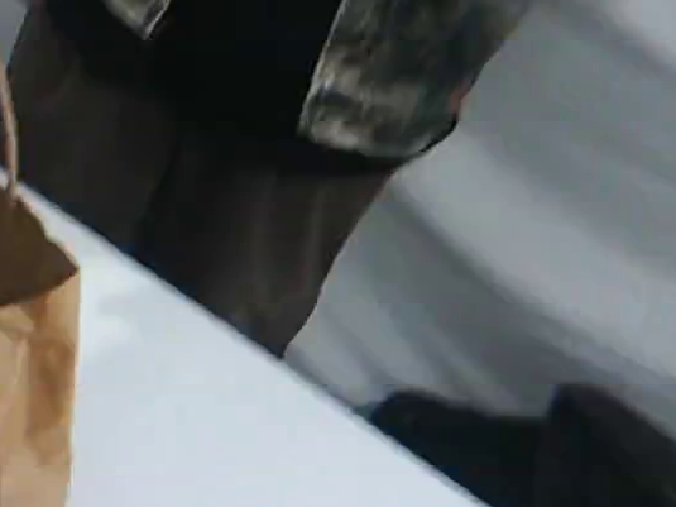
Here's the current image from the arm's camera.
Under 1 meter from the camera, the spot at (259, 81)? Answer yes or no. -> yes
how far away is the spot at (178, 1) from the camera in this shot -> approximately 0.834 meters
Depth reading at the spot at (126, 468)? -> approximately 0.734 meters
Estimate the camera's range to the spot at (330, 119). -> approximately 0.861 meters
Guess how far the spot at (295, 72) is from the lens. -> approximately 0.841 meters
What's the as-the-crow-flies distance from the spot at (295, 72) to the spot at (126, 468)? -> approximately 0.307 meters
